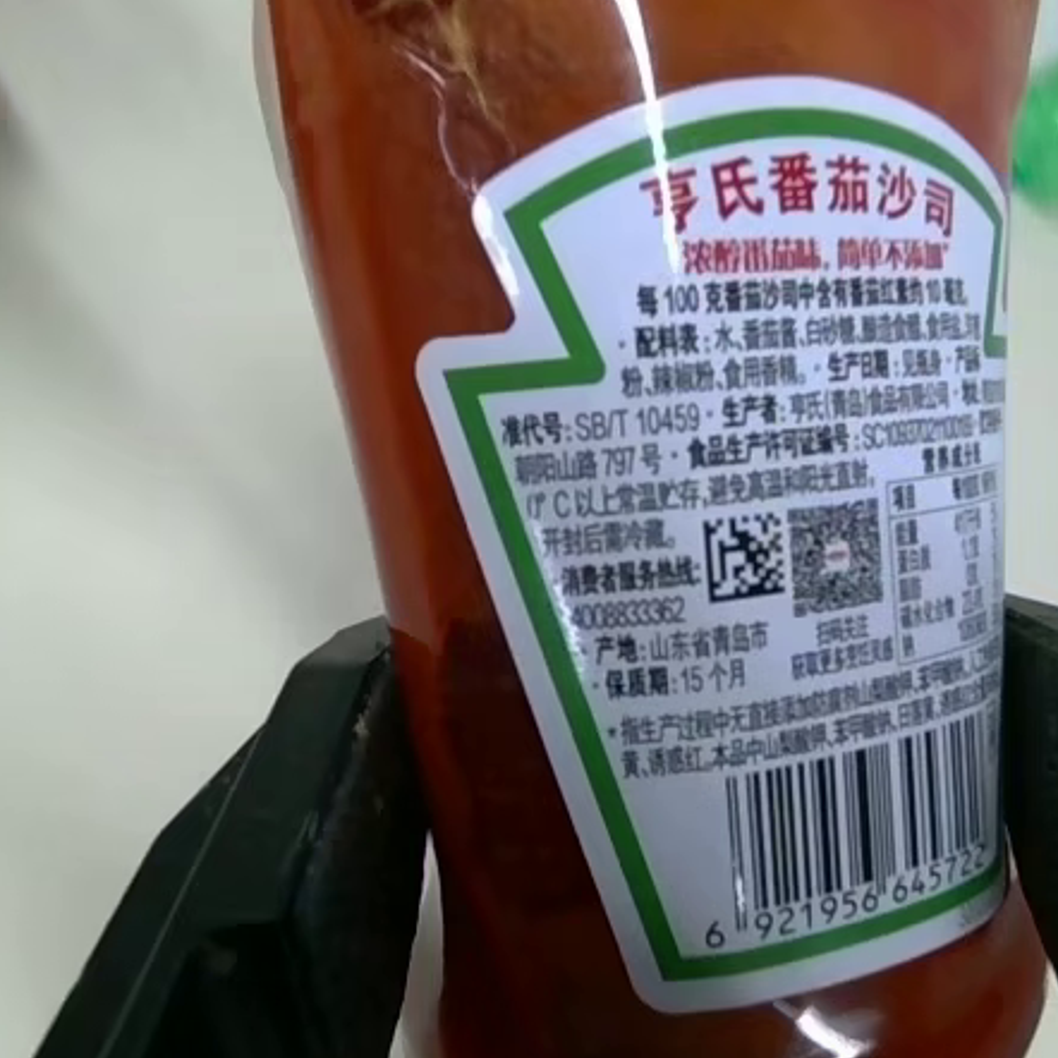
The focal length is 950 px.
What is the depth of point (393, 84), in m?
0.07
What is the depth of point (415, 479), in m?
0.07
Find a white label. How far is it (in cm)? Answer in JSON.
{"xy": [724, 446], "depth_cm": 6.5}
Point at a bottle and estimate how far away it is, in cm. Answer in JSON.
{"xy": [654, 230], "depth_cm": 6.4}
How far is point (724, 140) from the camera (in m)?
0.06
